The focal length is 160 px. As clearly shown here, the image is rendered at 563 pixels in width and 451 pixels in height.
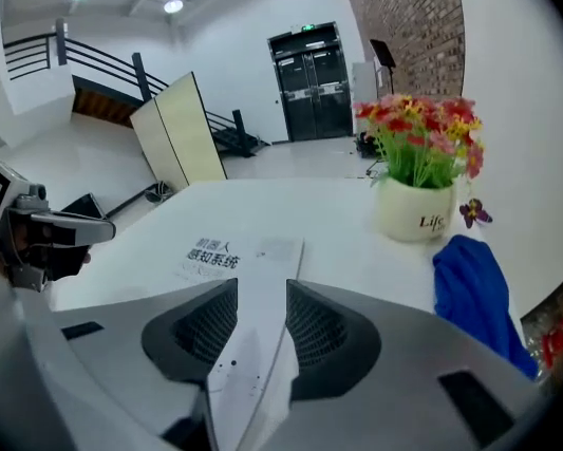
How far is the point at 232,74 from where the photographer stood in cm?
349.1

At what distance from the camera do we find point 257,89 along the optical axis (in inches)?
148.21

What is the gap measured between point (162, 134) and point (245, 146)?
2219 millimetres

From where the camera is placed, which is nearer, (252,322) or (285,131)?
(252,322)

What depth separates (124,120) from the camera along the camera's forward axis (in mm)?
2244

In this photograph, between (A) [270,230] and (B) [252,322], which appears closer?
(B) [252,322]

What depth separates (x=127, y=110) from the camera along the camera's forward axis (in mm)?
1973

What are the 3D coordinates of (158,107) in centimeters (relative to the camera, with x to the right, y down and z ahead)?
(-188.7, -181.7, 162.5)

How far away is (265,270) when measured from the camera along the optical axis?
0.208m

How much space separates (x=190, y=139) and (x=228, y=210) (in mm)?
2368

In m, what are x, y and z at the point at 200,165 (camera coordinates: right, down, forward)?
(-1.288, -0.945, 2.203)

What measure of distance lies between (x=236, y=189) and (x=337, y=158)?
2838mm

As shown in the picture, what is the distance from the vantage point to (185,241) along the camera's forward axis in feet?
0.916

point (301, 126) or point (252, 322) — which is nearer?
point (252, 322)

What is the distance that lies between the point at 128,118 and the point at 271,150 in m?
3.941

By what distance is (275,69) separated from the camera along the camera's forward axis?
3.274m

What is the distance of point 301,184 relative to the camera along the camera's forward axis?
380 mm

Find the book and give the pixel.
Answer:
(227, 251)
